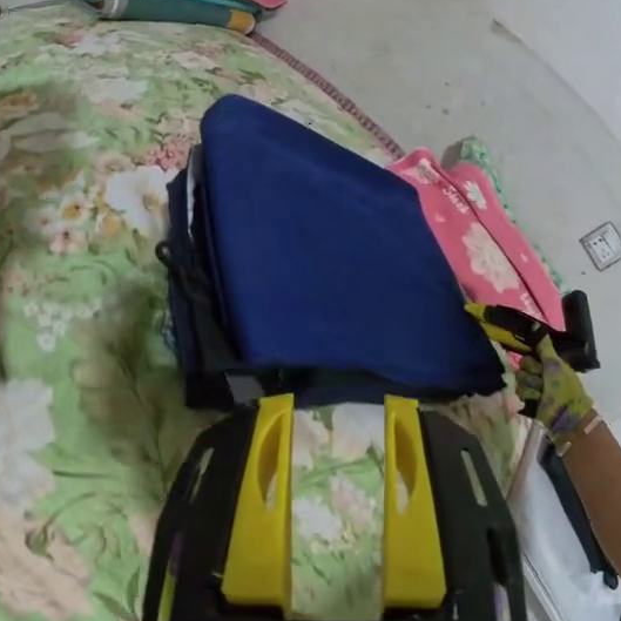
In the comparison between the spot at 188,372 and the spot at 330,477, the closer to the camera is the spot at 188,372.
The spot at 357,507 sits 25.6 cm from the camera.
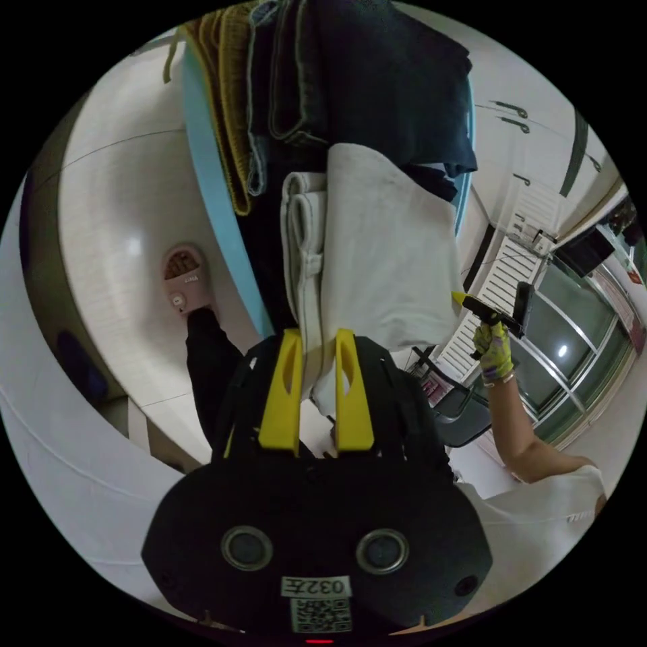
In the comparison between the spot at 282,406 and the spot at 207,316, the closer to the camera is the spot at 282,406.
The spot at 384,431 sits 6.4 cm from the camera.
